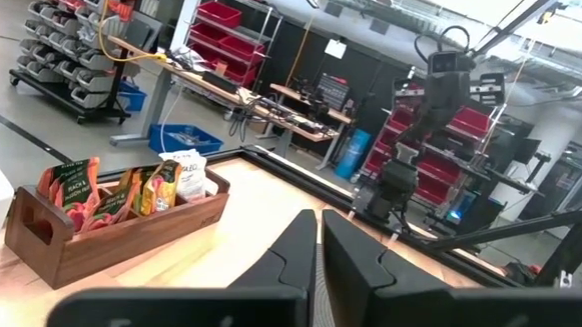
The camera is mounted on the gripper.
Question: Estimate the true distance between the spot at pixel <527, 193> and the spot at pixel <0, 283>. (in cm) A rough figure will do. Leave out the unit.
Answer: 453

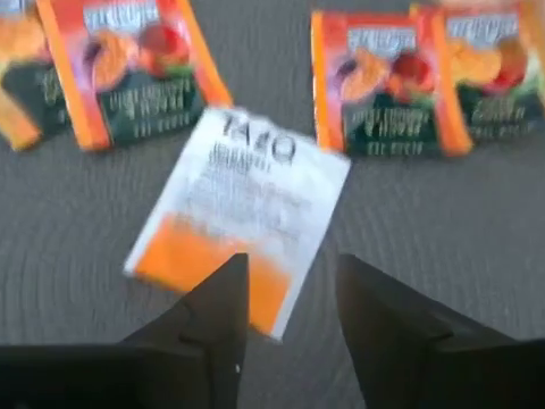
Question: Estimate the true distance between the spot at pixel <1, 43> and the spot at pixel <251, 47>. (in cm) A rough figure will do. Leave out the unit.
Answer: 11

